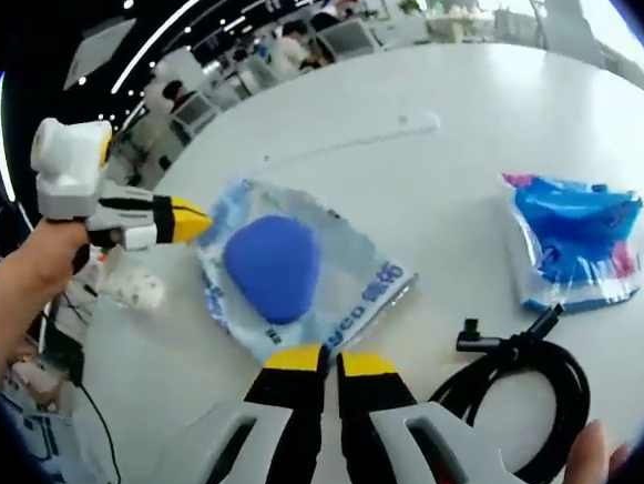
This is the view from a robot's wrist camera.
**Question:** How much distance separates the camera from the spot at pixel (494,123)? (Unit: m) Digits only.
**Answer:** 0.193

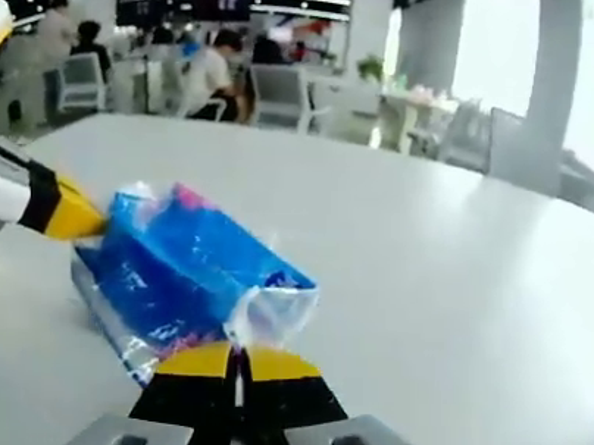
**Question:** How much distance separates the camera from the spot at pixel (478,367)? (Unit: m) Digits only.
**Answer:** 0.288

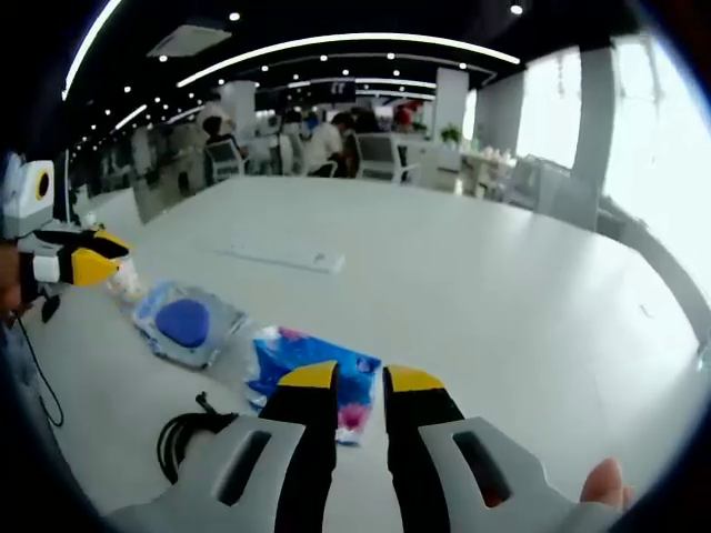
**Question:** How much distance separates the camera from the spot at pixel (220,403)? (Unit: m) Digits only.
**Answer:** 0.191

